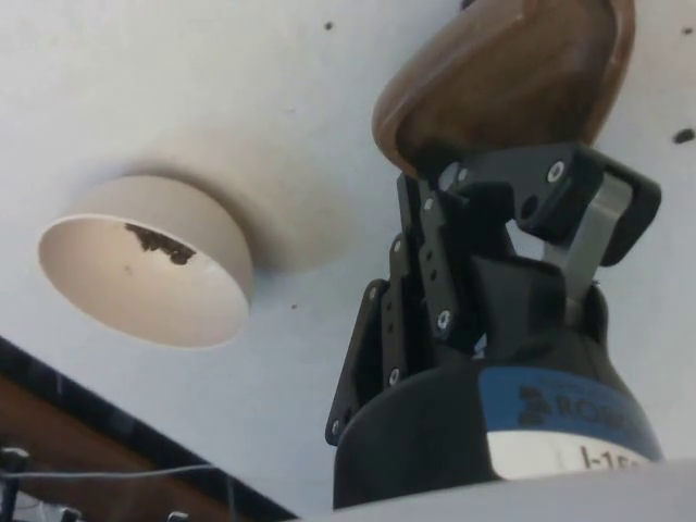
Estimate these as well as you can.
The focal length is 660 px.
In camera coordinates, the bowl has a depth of 42 cm.
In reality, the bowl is 11 cm wide.
